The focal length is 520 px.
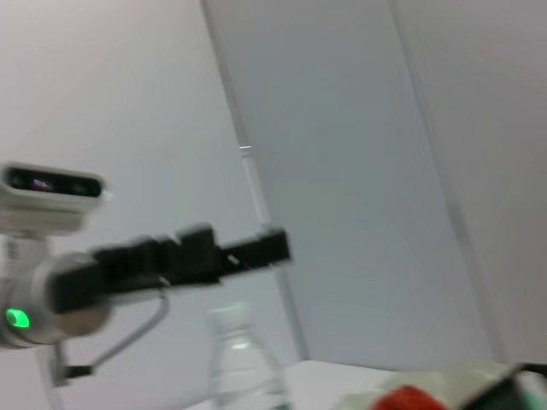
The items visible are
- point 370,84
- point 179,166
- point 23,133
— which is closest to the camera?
point 370,84

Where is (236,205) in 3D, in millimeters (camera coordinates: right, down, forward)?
(-76, -1, 908)

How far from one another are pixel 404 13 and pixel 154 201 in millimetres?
472

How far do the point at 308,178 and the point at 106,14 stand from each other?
0.43 m

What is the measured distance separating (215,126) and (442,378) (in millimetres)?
573

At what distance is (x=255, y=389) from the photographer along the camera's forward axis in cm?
40.0

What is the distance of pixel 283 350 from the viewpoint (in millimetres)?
904

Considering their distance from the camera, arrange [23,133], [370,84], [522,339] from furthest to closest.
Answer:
1. [23,133]
2. [370,84]
3. [522,339]

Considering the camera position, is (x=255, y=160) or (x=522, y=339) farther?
(x=255, y=160)

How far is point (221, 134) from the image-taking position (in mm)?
917

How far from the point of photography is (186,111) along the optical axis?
89.3 cm

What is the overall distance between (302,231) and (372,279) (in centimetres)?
16.3

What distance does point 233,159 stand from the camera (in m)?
0.92

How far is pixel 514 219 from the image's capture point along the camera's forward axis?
21.64 inches

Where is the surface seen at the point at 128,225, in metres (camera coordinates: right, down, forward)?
(-0.237, 0.030, 0.817)

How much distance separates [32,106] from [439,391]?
67.7 cm

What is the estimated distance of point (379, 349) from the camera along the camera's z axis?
757 mm

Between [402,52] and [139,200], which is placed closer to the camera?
[402,52]

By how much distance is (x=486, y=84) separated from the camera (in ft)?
1.79

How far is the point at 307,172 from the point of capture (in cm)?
81.8

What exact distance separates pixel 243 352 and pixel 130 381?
44.8 centimetres

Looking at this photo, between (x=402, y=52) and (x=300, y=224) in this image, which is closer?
(x=402, y=52)

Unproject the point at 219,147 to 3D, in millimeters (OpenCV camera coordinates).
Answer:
(-106, -103, 911)
